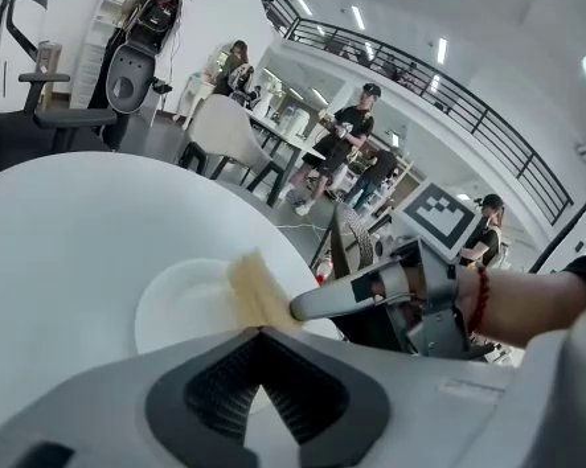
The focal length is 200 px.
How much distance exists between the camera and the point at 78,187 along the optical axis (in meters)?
0.167

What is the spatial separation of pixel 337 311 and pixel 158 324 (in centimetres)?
16.9

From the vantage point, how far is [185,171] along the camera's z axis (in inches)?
12.93

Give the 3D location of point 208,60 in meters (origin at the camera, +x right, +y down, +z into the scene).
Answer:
(-1.166, -2.670, 2.282)

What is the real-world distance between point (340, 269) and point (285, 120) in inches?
39.47

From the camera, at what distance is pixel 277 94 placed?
4.403 ft

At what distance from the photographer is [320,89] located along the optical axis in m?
4.491

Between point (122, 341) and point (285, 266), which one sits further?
point (285, 266)

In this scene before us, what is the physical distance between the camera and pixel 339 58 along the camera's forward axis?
156.45 inches

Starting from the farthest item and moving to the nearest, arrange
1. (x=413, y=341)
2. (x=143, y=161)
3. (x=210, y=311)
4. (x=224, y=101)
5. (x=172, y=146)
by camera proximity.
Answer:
(x=172, y=146) > (x=224, y=101) > (x=143, y=161) > (x=210, y=311) > (x=413, y=341)

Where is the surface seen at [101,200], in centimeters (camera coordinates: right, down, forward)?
(-24.1, -4.4, 18.3)

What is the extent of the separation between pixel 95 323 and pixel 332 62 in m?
5.993

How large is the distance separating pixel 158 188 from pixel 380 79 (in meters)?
5.428

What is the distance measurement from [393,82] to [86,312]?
5.590 meters

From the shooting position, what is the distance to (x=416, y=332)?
0.159 m

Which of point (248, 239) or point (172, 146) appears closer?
point (248, 239)

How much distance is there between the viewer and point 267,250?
324mm

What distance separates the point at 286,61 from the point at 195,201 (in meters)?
6.197

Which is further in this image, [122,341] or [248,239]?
[248,239]

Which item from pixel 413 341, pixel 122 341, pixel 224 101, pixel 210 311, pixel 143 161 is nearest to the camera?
pixel 122 341

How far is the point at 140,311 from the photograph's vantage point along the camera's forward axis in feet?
0.494

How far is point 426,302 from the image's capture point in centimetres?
15.1

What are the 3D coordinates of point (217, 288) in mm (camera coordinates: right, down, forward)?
(-89, 67, 224)
